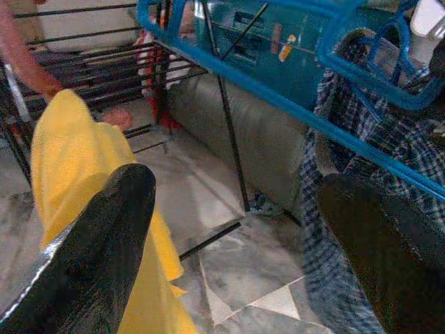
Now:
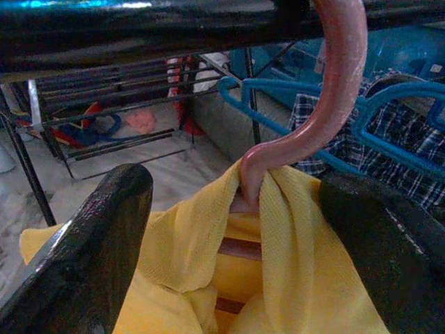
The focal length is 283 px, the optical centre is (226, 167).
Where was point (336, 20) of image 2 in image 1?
out of view
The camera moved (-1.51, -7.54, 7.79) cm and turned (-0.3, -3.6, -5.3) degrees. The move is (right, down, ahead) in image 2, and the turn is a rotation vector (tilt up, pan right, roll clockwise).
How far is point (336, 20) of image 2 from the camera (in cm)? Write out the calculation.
In image 1: out of view, so can't triangulate
Depth ≈ 6.2 cm
